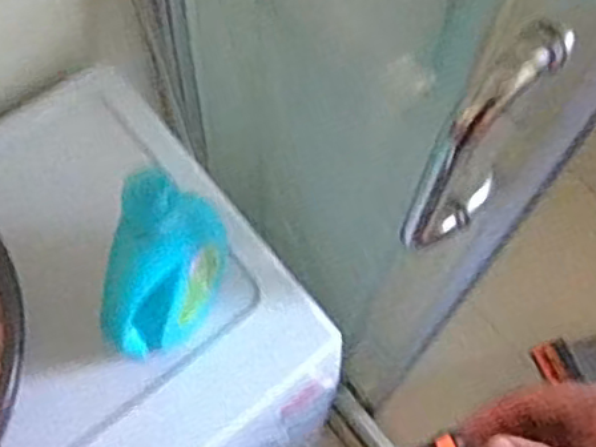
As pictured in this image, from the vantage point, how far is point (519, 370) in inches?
65.72

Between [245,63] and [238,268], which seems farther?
[245,63]

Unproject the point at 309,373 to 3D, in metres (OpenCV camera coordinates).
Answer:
(0.011, 0.150, 0.815)

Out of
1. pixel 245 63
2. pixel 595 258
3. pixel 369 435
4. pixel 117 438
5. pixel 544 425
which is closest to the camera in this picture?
pixel 544 425

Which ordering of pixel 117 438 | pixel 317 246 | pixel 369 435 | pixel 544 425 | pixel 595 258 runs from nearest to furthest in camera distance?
pixel 544 425, pixel 117 438, pixel 317 246, pixel 369 435, pixel 595 258

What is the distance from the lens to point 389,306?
133.9 cm

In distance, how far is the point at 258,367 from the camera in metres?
0.81

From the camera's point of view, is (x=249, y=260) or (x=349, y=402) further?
(x=349, y=402)

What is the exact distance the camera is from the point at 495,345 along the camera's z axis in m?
1.69

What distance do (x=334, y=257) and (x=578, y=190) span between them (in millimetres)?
673

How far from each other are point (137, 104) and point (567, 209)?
46.34 inches

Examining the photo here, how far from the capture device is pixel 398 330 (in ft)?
4.42

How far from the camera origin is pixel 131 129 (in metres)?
0.87

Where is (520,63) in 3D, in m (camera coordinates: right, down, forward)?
(0.133, -0.096, 0.491)

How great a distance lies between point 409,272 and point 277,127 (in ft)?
1.03

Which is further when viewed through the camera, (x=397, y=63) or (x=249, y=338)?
(x=397, y=63)

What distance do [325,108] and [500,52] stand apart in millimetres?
616

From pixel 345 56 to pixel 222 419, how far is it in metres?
0.50

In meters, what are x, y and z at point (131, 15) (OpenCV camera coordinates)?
(-0.182, -0.226, 0.879)

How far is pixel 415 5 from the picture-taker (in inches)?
41.50

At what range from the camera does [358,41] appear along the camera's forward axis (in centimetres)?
106.4

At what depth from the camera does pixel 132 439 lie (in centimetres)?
79.7

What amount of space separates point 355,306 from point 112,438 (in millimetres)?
651
